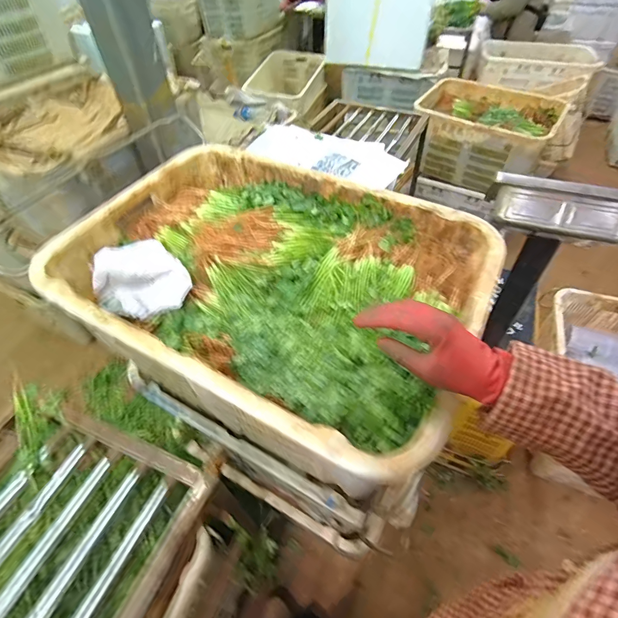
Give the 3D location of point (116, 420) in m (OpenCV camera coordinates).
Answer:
(-0.838, 0.486, 1.535)

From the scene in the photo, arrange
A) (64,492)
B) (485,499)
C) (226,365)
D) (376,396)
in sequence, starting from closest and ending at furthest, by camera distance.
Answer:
1. (376,396)
2. (226,365)
3. (64,492)
4. (485,499)

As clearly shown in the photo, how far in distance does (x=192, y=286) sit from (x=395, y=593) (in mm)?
1232

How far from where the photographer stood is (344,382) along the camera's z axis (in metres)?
0.494

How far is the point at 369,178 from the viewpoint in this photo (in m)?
1.344

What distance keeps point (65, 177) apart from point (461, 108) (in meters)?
2.137

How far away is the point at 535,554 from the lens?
4.087 ft

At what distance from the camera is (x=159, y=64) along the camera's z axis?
90.1 centimetres

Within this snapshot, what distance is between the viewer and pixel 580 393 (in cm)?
32.6

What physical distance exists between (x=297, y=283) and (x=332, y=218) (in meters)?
0.185

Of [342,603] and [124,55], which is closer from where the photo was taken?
[124,55]

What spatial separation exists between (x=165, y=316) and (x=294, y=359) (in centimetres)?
26.0

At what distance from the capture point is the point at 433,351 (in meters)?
0.356

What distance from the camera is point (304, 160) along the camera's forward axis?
1.289 meters

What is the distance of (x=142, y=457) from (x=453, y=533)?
119.8 centimetres

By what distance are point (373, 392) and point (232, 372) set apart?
229 mm

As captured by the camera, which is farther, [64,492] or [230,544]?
[64,492]

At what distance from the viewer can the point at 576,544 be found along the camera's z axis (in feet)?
4.045

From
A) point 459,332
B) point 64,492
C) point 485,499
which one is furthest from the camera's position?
point 485,499

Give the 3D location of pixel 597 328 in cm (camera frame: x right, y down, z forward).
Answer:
(124.1, 8.2, 151.6)

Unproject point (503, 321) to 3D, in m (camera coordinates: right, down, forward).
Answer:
(0.496, 0.032, 0.899)

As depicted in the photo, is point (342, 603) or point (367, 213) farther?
point (342, 603)

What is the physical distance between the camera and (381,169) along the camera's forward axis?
4.309 feet
